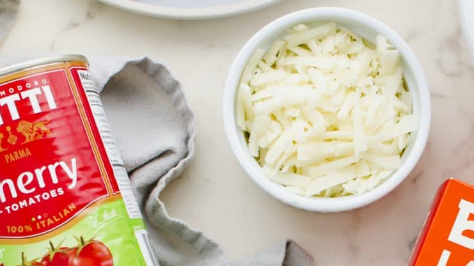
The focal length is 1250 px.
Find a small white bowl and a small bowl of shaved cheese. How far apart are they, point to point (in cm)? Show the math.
Small white bowl: pixel (361, 32), depth: about 56.7 cm
Small bowl of shaved cheese: pixel (328, 109), depth: about 55.2 cm
Offset in the image plane: about 4.0 cm
Depth offset = 56.7 - 55.2 = 1.5 cm
Distance = sqrt(offset in the image plane^2 + depth offset^2) = sqrt(4.0^2 + 1.5^2) = 4.3 cm
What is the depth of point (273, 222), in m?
0.602
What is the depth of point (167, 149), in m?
0.585
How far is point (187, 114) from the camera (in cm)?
58.9
